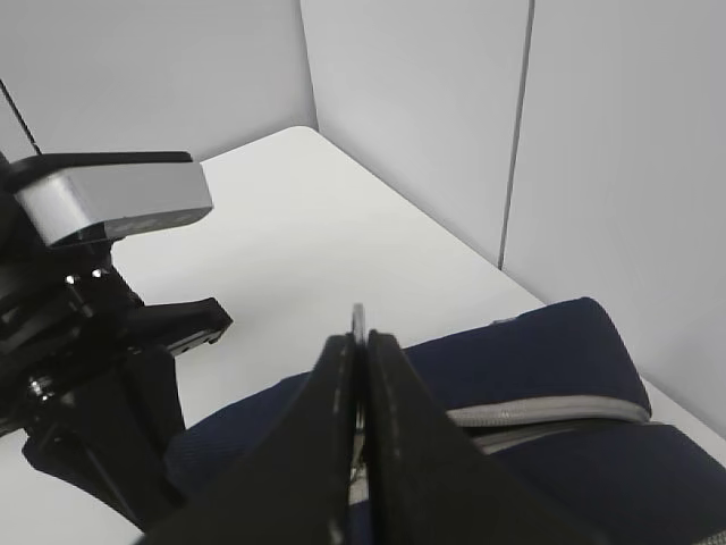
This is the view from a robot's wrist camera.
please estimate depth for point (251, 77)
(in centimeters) The camera sees point (251, 77) at a depth of 78.6 cm.
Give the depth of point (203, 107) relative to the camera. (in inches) Relative to the camera, point (203, 107) sits at a depth of 30.4 in.
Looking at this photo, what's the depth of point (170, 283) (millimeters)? The depth of point (170, 283) is 613 mm.
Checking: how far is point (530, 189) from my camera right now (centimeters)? Relative to the camera, point (530, 189) sits at a depth of 48.3 cm.
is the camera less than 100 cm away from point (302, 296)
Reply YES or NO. YES
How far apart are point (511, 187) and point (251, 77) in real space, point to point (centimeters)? The estimated distance from point (251, 77) to point (511, 187) is 44.4 cm.
